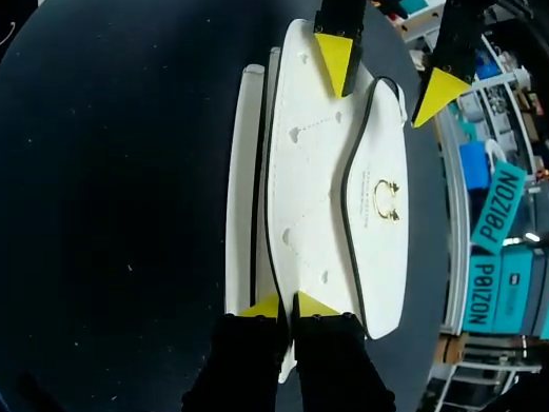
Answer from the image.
How far does the spot at 231,274 lie from the point of view of this shot? (Unit: centimeters) Number only. 12.5
What's the distance from my viewpoint to the spot at 265,216? (Unit: centimeters) Number only. 9.9
I'd like the distance from the camera to the spot at 278,23. (Unit: centimeters) Number only. 17.2
